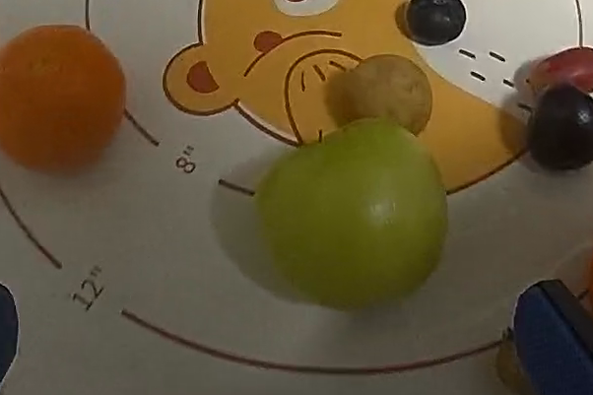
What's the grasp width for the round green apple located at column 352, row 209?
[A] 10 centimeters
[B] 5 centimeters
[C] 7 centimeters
B
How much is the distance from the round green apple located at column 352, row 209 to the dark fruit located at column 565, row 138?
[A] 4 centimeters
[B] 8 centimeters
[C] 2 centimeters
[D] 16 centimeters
B
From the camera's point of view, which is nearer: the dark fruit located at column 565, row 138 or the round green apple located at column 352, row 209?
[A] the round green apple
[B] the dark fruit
A
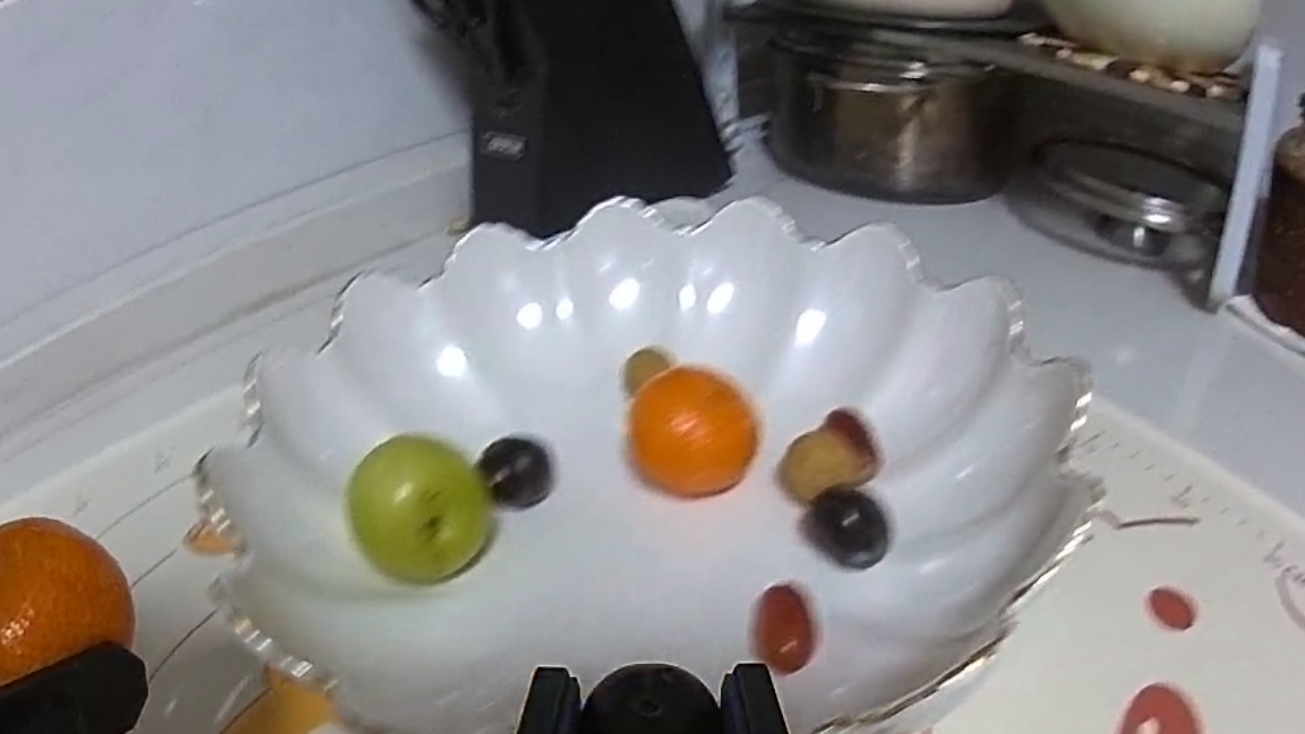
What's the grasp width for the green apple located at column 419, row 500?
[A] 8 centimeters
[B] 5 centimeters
B
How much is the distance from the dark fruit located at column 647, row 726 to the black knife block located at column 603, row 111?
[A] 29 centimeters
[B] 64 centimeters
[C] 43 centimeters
C
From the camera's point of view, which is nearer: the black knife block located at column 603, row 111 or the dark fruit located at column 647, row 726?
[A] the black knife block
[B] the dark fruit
B
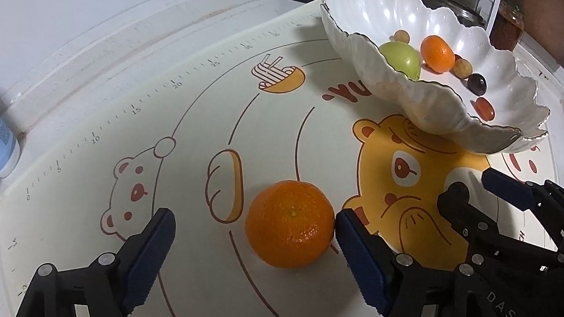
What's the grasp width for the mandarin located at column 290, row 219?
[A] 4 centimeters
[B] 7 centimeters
A
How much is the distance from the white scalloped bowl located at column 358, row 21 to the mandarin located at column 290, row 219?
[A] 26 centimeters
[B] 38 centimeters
A
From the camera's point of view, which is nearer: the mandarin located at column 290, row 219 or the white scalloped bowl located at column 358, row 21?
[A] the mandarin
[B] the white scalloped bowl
A
